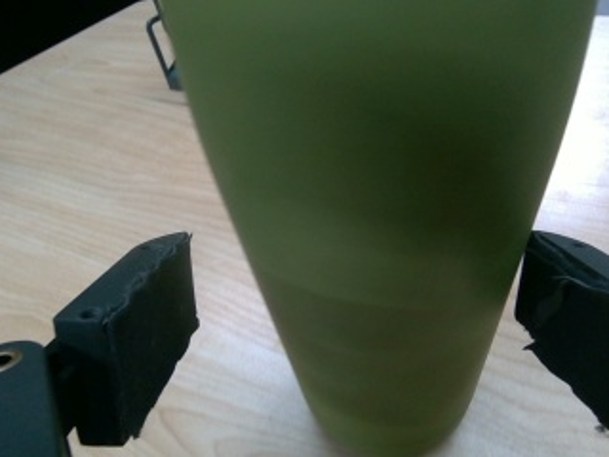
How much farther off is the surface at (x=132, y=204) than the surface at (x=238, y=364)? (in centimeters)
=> 9.6 centimetres
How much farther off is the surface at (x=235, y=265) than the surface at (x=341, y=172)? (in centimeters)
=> 17.7 centimetres
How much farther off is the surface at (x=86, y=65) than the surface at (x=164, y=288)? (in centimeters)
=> 39.8 centimetres
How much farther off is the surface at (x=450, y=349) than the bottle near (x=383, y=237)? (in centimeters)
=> 3.0 centimetres
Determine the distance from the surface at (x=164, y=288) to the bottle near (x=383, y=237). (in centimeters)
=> 4.6 centimetres
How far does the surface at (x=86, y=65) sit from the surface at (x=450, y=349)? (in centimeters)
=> 52.5 centimetres
